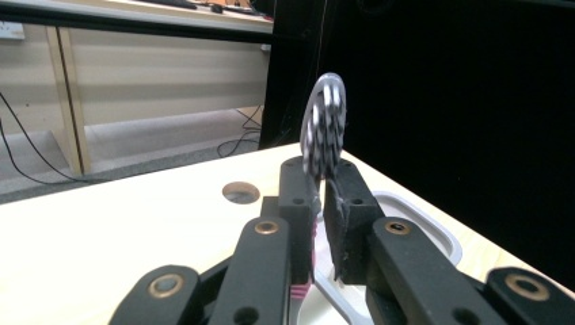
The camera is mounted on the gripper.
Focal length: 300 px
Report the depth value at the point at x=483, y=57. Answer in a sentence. The depth is 0.956 m.
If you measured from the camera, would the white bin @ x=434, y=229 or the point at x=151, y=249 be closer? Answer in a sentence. That would be the white bin @ x=434, y=229.
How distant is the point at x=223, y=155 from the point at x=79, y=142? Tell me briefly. 0.719 m or so.
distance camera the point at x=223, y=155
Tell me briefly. Around 1.766 m.
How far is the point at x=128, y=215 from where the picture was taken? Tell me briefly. 0.313 m.
